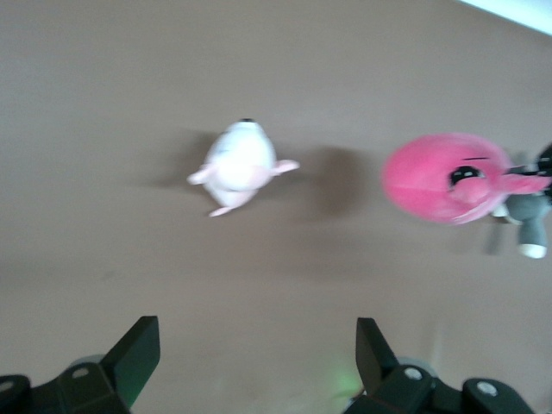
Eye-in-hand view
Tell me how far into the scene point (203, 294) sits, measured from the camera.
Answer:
0.675 m.
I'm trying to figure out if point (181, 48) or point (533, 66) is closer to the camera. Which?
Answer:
Point (181, 48).
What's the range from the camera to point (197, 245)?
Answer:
0.658 m.
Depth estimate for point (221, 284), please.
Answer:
0.684 m.
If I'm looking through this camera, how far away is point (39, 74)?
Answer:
0.539 m.
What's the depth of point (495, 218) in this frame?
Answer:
0.901 m.
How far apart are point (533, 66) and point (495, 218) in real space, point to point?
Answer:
0.407 m.
